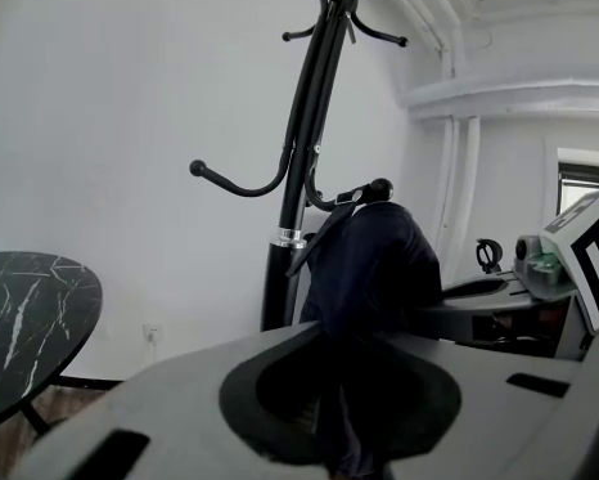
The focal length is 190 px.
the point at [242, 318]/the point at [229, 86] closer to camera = The point at [229, 86]
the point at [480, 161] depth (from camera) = 0.997 m
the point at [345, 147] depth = 1.016 m
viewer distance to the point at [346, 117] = 0.973 m
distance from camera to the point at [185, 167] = 0.687 m
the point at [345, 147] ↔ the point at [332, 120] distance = 0.170 m
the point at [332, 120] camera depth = 0.933 m
